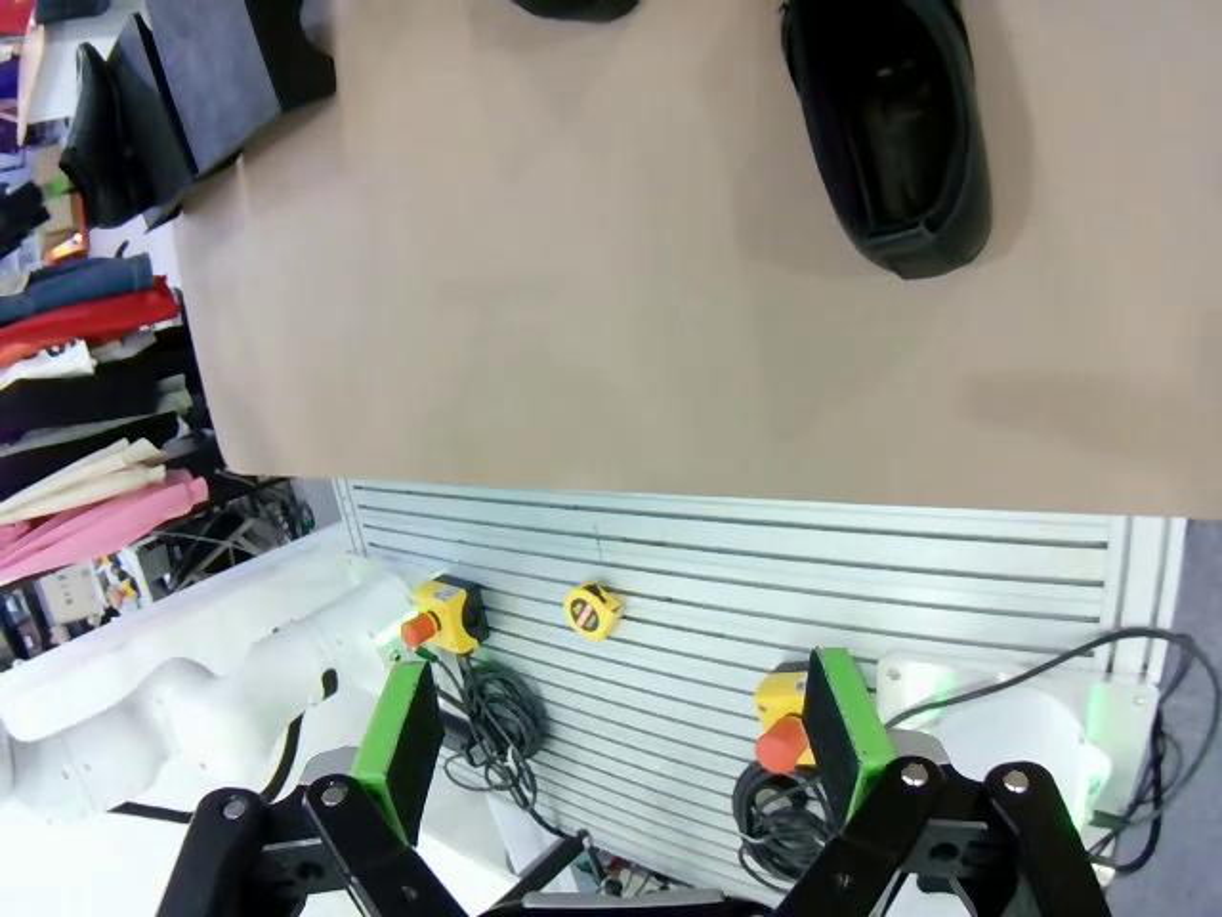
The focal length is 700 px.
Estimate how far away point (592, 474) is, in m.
0.494
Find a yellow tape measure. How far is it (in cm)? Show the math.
Location: (592, 610)
Edge pixels: (573, 591), (610, 627)
Size in pixels = √((610 − 573)² + (627 − 591)²) = 52 px
Physical size ≈ 5.5 cm
Depth = focal length × physical size ÷ size in pixels = 700 × 5.5 ÷ 52 = 74.0 cm
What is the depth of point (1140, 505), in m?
0.276
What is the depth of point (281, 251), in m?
0.662
